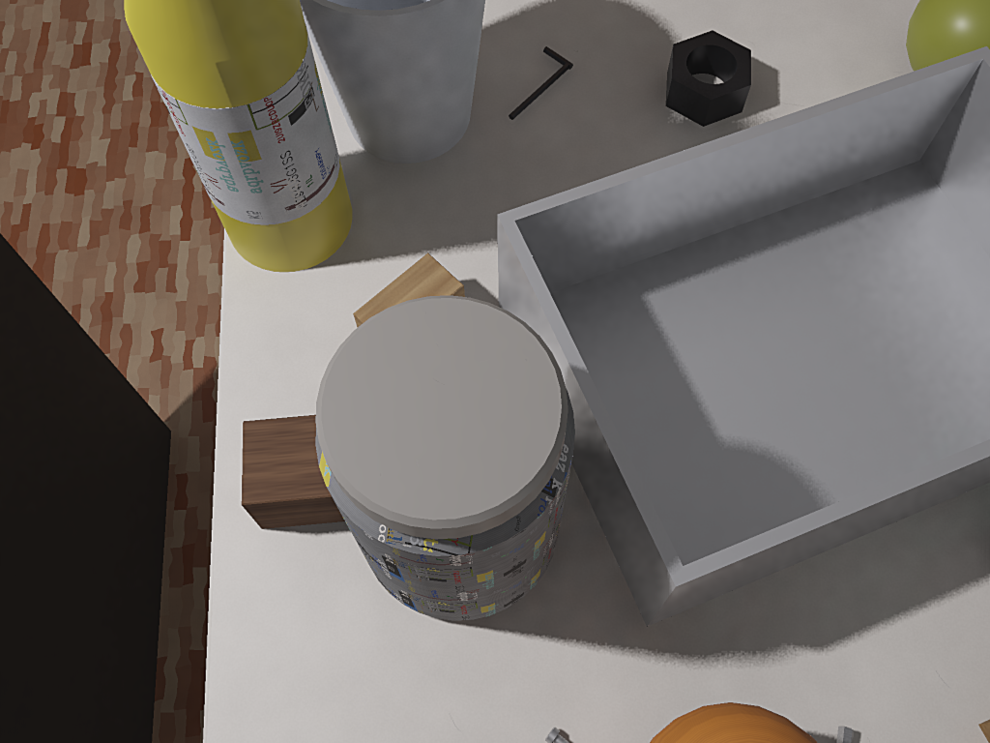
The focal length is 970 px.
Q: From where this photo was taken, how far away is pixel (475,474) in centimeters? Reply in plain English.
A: The range from the camera to pixel (475,474) is 27.6 cm.
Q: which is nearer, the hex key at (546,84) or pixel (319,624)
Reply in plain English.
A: From the camera's viewpoint, the closer of the hex key at (546,84) and pixel (319,624) is pixel (319,624).
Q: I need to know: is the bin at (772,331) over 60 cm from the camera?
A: nope
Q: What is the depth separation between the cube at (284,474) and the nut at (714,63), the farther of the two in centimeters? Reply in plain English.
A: The extra depth of the nut at (714,63) over the cube at (284,474) is 11.7 cm.
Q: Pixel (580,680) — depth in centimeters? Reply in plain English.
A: The distance from the camera to pixel (580,680) is 37.5 cm.
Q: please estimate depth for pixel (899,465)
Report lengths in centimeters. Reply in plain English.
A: Looking through the camera, pixel (899,465) is about 40.7 cm away.
